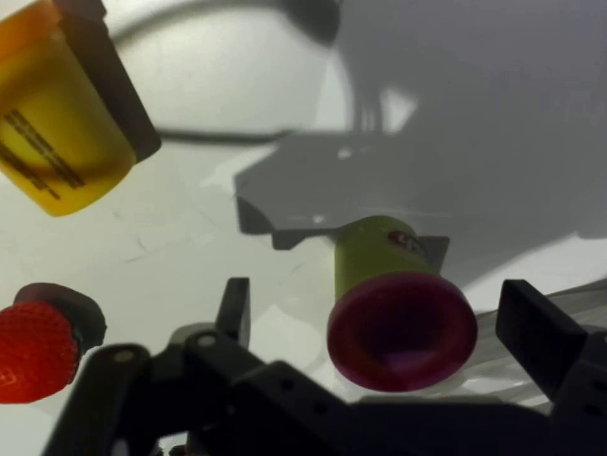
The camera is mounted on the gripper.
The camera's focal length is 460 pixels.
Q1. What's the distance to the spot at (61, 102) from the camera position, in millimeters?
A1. around 135 millimeters

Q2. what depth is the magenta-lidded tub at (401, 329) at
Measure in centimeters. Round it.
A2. around 16 centimeters

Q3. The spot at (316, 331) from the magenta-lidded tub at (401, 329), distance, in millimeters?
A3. around 77 millimeters

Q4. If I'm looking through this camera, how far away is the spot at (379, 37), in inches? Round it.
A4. around 6 inches

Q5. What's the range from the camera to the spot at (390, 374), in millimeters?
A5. around 171 millimeters

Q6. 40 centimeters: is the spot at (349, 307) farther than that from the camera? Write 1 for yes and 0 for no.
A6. 0

